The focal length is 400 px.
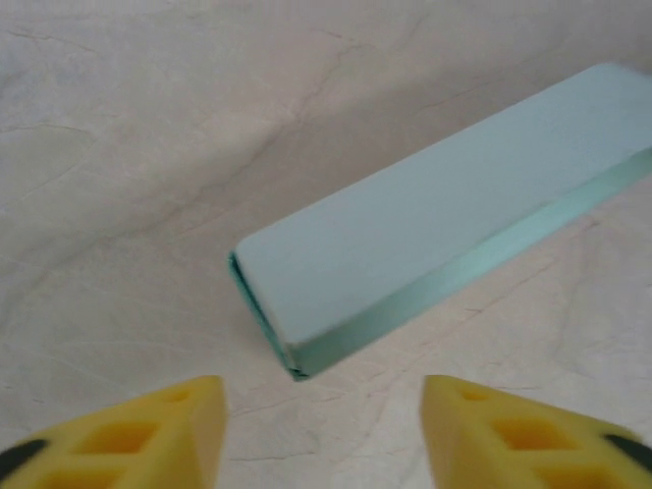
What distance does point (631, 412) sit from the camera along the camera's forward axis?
8.40 inches

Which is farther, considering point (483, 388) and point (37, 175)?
point (37, 175)

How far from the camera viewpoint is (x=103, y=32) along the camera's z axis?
0.795ft

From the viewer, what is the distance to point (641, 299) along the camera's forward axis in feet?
0.759

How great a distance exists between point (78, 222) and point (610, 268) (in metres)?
0.302

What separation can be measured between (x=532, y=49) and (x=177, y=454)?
316mm

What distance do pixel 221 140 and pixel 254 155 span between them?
21mm

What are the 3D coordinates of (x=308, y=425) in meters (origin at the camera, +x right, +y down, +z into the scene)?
(-0.006, 0.088, 0.196)

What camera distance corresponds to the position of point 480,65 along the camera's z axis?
26.3cm

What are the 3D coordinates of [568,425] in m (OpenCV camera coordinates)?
(0.042, 0.030, 0.067)

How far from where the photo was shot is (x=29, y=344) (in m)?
0.193

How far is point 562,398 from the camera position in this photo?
8.33 inches

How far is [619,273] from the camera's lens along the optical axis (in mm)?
234

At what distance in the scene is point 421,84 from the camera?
25.5cm

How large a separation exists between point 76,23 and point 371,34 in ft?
0.602

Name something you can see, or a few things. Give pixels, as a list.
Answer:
- paper box [438, 229]

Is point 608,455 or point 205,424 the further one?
point 205,424

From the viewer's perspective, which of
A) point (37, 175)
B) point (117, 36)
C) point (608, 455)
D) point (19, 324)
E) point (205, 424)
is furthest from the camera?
point (117, 36)
